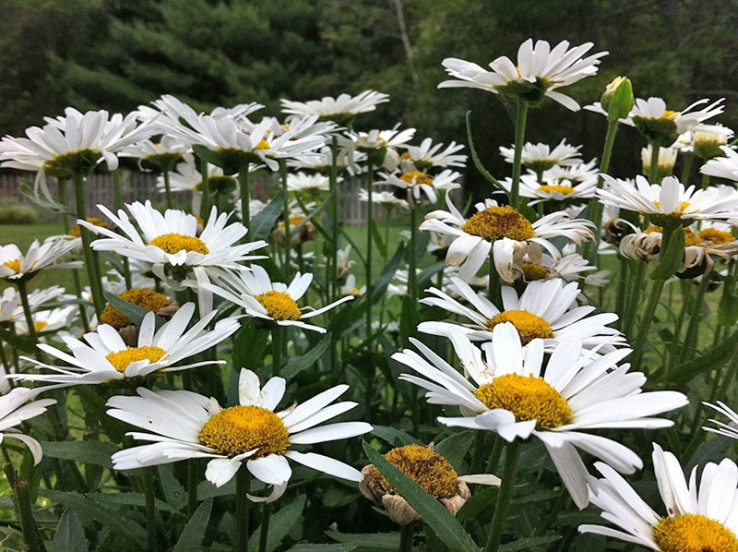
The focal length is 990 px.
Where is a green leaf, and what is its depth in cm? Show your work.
Location: (479, 161)
Edges: (467, 112), (508, 197)
Apparent size = sqrt((508 - 467)**2 + (197 - 112)**2) = 94 px
Physical size ~ 4.0 cm
Depth = focal length * physical size / apparent size = 990 * 4.0 / 94 = 42.1 cm
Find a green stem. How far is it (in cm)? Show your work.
Location: (88, 245)
Edges: (77, 174), (99, 318)
Apparent size = sqrt((99 - 77)**2 + (318 - 174)**2) = 146 px
Physical size ~ 6.1 cm
Depth = focal length * physical size / apparent size = 990 * 6.1 / 146 = 41.4 cm
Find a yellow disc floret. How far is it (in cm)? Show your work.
Location: (527, 400)
Edges: (480, 387), (573, 414)
Apparent size = sqrt((573 - 480)**2 + (414 - 387)**2) = 97 px
Physical size ~ 2.8 cm
Depth = focal length * physical size / apparent size = 990 * 2.8 / 97 = 28.6 cm
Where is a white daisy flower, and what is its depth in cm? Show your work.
Location: (544, 399)
Edges: (392, 357), (672, 424)
Apparent size = sqrt((672 - 392)**2 + (424 - 357)**2) = 288 px
Physical size ~ 8.4 cm
Depth = focal length * physical size / apparent size = 990 * 8.4 / 288 = 28.9 cm
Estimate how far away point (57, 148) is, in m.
0.407
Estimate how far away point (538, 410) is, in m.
0.284
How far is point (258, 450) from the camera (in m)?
0.299
